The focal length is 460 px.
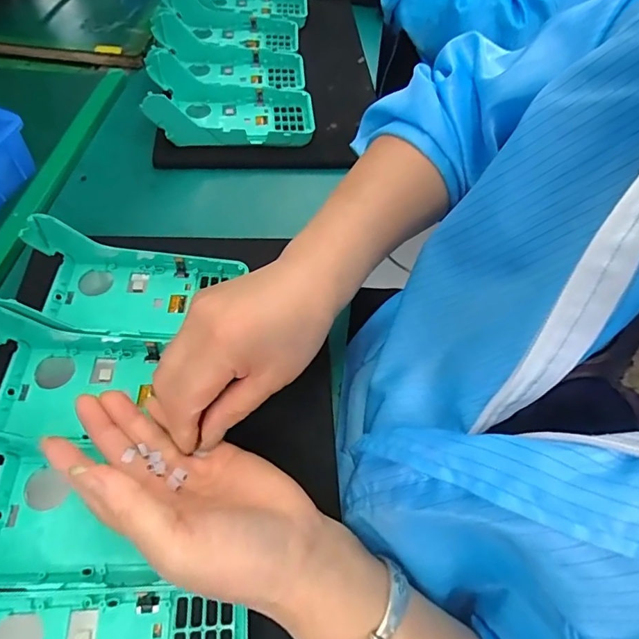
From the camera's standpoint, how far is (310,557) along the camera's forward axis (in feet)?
0.742

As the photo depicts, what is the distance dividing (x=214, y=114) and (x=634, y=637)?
51.4 cm

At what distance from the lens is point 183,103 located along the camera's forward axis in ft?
1.591

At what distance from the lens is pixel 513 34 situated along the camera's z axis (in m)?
0.567

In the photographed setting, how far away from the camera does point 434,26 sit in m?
0.580

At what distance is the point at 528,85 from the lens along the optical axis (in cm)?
27.0

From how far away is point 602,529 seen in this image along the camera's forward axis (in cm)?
14.9

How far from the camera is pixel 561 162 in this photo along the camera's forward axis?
228 mm

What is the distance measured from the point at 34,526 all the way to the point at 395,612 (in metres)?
0.214

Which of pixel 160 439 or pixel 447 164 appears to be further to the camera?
pixel 447 164

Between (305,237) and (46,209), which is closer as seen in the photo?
(305,237)

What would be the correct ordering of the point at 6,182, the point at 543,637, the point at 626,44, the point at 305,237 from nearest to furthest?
the point at 626,44
the point at 543,637
the point at 305,237
the point at 6,182

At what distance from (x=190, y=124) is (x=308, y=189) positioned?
13.3 cm

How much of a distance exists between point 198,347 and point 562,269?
0.189 m

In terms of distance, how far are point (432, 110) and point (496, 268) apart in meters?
0.128

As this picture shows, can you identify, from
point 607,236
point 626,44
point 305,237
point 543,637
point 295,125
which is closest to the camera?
point 607,236

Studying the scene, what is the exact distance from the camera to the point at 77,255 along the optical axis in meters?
0.362

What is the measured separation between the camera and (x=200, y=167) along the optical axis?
45.7cm

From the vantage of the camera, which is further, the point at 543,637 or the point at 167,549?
the point at 543,637

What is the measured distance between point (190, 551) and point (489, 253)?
0.701ft

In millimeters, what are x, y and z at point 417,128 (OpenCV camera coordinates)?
(67, -133, 313)

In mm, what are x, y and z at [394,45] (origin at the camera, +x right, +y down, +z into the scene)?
(118, -437, 706)

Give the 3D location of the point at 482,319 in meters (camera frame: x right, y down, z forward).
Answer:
(0.089, -0.001, 0.257)
